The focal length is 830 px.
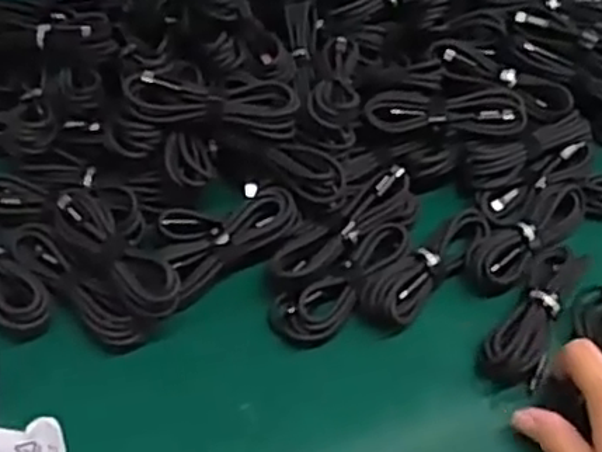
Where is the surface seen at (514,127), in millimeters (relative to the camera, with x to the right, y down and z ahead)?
(149, -69, 581)

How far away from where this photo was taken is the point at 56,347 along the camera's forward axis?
48.9cm

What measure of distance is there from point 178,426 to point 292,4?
0.323m

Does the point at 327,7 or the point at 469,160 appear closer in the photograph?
the point at 469,160

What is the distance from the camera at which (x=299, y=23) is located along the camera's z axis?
612mm

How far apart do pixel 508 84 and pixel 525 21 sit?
59 mm

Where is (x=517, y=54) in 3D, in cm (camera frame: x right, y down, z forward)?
(16.6, -13.2, 63.7)

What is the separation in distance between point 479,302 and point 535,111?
179 mm

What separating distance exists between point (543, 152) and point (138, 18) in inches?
12.30

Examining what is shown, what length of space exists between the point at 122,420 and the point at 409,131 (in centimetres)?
27.8

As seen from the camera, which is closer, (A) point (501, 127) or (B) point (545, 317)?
(B) point (545, 317)

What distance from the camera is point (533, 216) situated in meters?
0.552

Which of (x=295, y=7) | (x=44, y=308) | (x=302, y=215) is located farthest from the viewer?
(x=295, y=7)

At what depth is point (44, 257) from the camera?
1.675ft

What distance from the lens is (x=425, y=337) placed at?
0.506 meters

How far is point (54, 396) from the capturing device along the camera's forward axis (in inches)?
18.35

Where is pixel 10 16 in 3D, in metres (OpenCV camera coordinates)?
(-0.220, -0.159, 0.626)

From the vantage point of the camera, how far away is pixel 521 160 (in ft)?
1.939

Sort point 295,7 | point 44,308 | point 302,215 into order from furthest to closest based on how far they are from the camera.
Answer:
point 295,7 → point 302,215 → point 44,308

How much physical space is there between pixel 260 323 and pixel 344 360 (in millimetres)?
57

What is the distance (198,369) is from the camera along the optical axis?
1.597 ft

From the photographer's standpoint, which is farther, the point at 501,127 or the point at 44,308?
the point at 501,127

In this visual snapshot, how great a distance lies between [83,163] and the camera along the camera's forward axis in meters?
0.565
